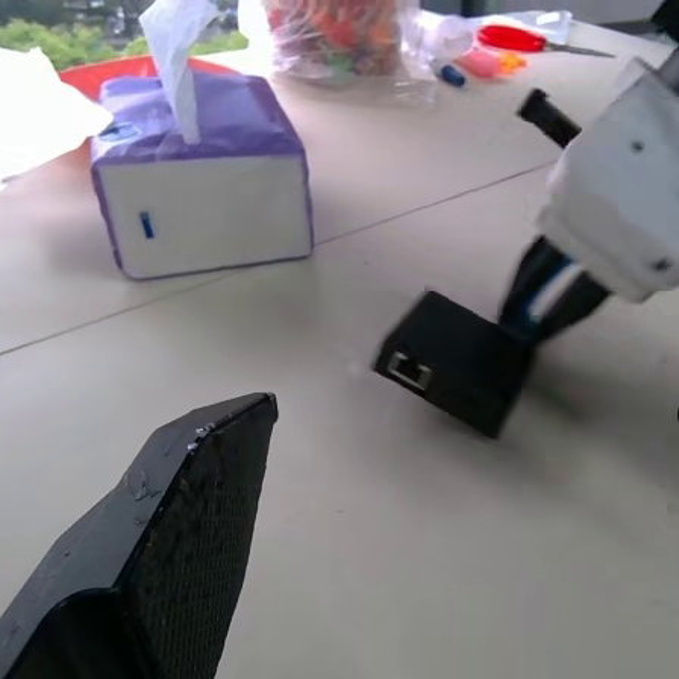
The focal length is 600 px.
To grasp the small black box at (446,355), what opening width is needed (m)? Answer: 0.052 m
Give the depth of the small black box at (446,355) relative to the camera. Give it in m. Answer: 0.226 m
